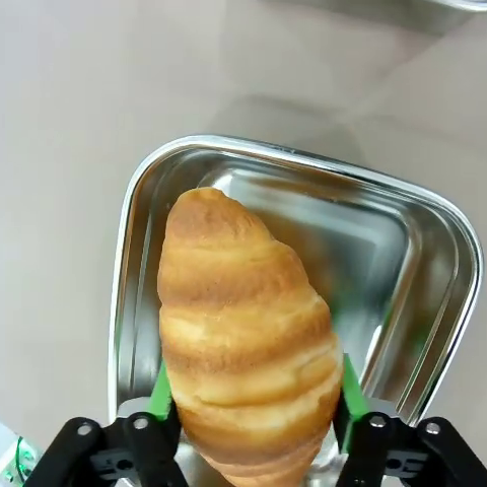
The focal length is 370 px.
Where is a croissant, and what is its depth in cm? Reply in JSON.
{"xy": [250, 345], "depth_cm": 9.8}
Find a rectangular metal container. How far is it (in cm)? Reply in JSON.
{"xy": [390, 253], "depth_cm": 16.2}
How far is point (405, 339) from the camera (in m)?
0.169
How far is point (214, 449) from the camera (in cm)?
10.0
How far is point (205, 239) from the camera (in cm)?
10.2
